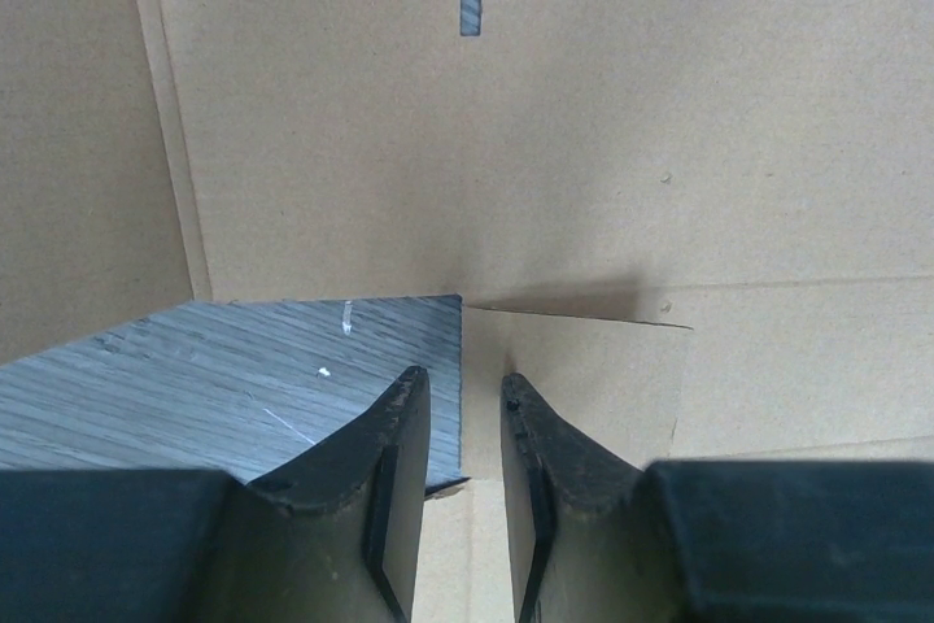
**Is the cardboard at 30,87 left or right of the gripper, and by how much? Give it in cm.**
left: 8.3

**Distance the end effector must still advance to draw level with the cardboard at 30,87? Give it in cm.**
2.1

